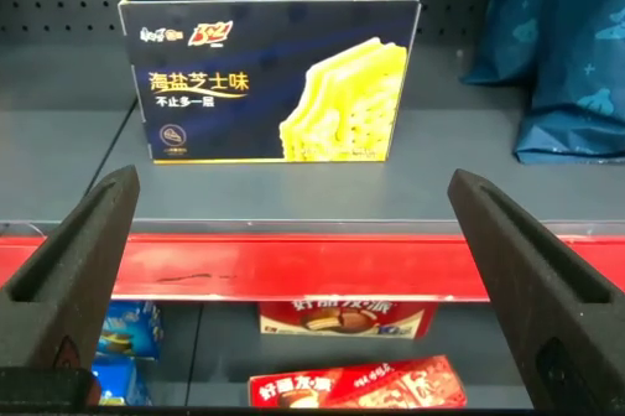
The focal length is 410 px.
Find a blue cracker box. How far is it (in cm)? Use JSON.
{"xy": [270, 76], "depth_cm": 30.7}
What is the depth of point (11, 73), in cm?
47.2
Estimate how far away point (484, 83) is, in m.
0.449
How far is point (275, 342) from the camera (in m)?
0.738
